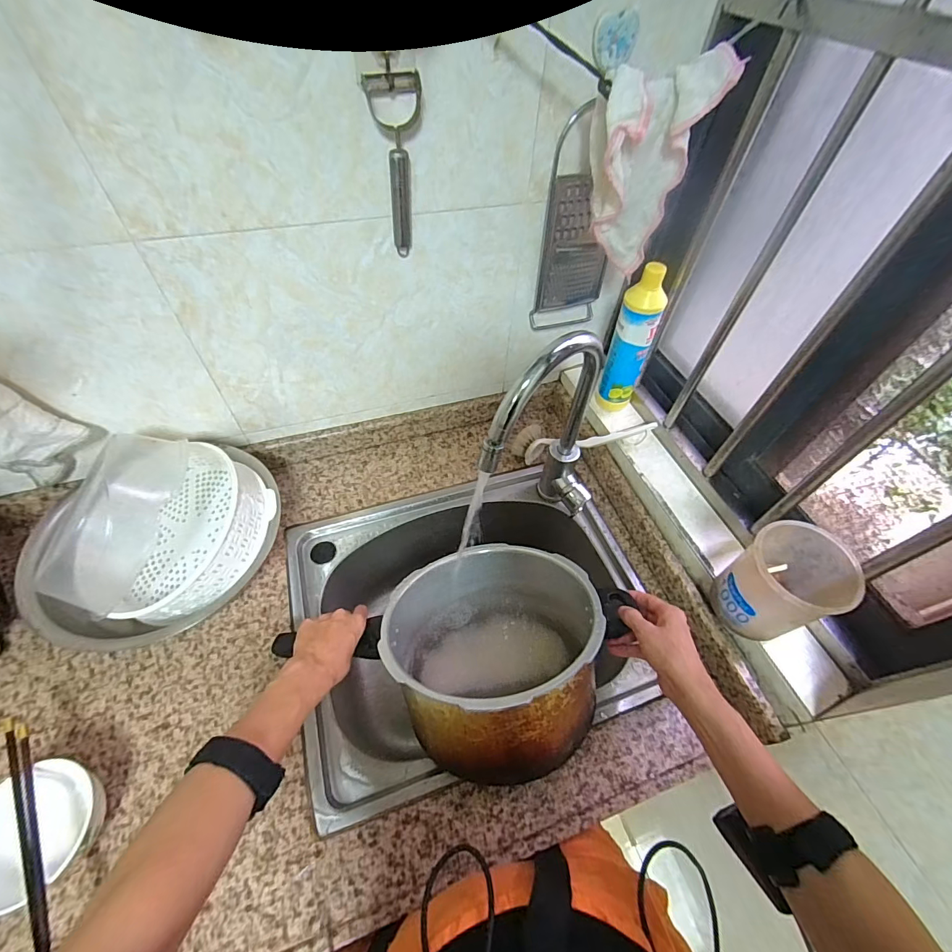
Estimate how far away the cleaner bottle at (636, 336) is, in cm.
65.2
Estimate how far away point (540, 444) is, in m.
0.697
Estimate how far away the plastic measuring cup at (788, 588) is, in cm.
48.7
